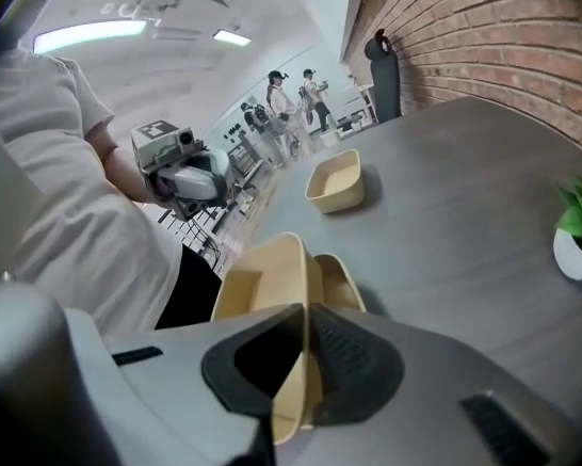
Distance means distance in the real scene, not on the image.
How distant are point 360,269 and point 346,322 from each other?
135 millimetres

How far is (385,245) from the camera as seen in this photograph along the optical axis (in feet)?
0.635

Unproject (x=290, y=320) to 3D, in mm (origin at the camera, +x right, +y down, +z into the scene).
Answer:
(-1, 57, 98)

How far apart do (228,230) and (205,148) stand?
2821mm

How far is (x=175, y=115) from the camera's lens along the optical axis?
3146 millimetres

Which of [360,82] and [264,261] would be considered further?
[360,82]

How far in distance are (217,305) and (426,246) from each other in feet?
0.847

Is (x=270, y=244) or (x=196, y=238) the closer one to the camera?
(x=270, y=244)

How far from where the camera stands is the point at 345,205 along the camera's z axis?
0.280 m

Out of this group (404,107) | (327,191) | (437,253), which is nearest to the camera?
(437,253)

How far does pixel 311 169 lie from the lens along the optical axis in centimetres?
50.8

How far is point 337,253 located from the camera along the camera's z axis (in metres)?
0.237

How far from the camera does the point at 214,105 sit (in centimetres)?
338.1

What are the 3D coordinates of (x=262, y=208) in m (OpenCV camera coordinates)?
(-0.468, -0.401, 2.619)

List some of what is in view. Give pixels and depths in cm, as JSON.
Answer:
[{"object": "small yellow container", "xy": [259, 282], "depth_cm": 20.4}]

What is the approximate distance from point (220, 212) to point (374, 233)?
332.5 centimetres

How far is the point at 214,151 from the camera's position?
21.3cm

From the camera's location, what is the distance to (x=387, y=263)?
177mm
